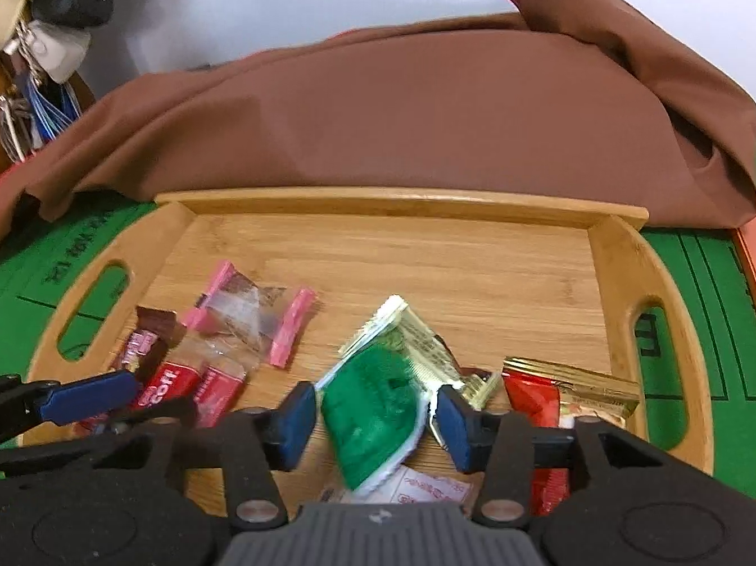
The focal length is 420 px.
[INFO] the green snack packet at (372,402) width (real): 36 mm
